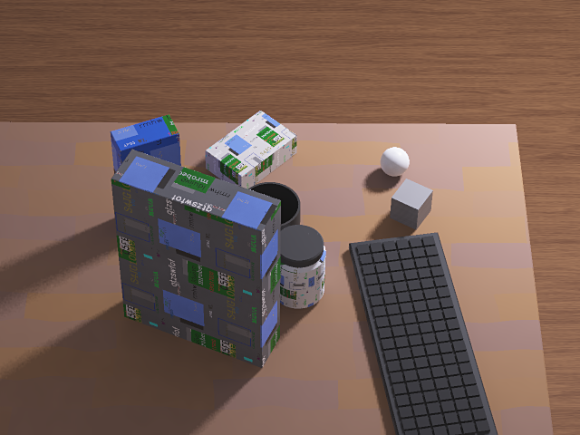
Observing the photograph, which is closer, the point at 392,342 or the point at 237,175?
the point at 392,342

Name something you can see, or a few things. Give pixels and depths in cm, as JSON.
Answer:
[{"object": "keyboard", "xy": [420, 337], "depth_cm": 243.4}, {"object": "cube", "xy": [410, 204], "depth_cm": 255.4}]

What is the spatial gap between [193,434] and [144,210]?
1.006 feet

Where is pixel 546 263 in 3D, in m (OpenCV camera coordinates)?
(0.479, 0.085, 3.327)

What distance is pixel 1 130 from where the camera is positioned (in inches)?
106.50

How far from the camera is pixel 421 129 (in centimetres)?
271.5

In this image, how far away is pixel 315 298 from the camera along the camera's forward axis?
2.47 metres

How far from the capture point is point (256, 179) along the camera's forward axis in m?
2.63

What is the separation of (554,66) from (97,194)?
1.37m

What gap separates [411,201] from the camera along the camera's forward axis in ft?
8.39

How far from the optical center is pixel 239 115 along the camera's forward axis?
3.58 meters

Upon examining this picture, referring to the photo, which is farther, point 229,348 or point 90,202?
point 90,202

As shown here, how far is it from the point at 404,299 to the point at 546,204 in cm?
101.7

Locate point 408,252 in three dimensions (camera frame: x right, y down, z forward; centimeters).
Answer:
(16.8, 4.9, 253.0)

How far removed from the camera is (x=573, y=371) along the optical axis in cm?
316.3

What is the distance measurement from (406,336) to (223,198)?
1.195 feet

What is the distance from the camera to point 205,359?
7.950ft

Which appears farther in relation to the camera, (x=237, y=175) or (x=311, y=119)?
(x=311, y=119)
